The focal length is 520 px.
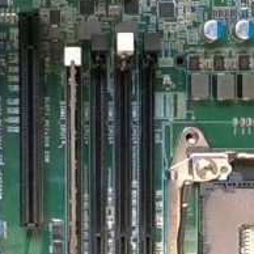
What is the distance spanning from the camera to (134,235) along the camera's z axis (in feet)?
0.746

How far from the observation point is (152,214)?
22.5cm

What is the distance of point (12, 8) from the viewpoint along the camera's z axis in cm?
21.5

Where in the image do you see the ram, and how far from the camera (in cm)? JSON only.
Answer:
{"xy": [72, 164], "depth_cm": 21.8}

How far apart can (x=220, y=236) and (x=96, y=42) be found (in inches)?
3.85

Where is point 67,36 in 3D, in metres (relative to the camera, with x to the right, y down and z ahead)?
(-0.025, -0.039, 0.219)

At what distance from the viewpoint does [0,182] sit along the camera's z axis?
22.0 centimetres

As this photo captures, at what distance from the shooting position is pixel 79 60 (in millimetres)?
201

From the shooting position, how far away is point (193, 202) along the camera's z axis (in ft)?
0.750

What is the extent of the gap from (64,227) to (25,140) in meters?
0.042

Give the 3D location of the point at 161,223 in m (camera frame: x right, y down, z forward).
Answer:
(0.014, 0.041, 0.228)

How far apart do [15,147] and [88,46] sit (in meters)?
0.054

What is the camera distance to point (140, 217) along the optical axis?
8.92 inches

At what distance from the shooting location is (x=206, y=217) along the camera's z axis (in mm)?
229

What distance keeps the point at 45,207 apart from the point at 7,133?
0.036 metres
